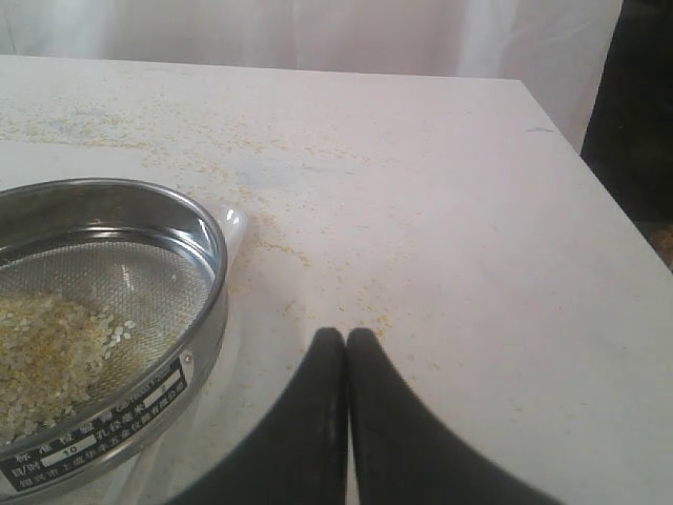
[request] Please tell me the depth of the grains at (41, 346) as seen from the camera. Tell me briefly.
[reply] About 29.8 centimeters.
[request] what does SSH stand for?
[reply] Secure Shell
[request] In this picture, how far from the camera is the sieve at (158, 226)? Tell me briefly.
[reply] Somewhere near 37.0 centimeters.
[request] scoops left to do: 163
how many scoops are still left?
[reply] There are 163 scoops left.
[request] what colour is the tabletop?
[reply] white or off-white
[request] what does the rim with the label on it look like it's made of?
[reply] It looks like shiny metal, probably steel.
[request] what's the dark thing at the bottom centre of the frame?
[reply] the gripper's two fingers
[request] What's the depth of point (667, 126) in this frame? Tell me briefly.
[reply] The depth is 108.2 centimeters.
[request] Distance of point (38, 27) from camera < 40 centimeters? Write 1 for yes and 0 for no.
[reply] 0
